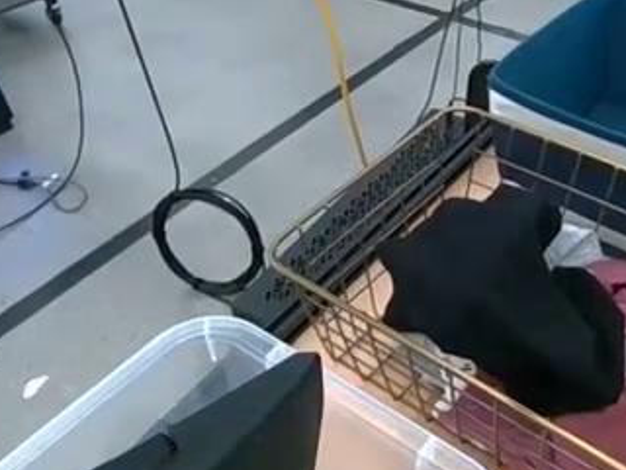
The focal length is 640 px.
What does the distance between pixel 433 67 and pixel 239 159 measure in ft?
3.029

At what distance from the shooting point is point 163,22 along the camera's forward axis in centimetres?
305.3

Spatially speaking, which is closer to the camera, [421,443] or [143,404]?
[421,443]

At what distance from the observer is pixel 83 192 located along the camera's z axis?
7.097 feet

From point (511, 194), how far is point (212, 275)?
146.5cm

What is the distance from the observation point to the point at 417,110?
2.335 metres

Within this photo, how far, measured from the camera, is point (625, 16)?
0.630m

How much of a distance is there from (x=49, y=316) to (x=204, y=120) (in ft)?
3.077

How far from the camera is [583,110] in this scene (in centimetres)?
65.6

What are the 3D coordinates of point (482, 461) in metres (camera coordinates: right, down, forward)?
(0.111, 0.149, 0.399)

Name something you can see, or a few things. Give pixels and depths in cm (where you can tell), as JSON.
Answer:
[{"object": "black cloth", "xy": [503, 304], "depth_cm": 33.3}, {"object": "wire basket", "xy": [366, 226]}]

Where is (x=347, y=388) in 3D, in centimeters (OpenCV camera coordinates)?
(1.6, 6.8, 27.9)

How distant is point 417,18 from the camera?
9.547 ft

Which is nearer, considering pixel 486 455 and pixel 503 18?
pixel 486 455

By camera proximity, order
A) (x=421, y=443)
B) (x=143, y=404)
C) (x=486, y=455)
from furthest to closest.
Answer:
(x=486, y=455) → (x=143, y=404) → (x=421, y=443)

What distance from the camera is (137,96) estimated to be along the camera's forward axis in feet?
8.472

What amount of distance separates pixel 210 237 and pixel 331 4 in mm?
1646

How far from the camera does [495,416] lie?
359mm
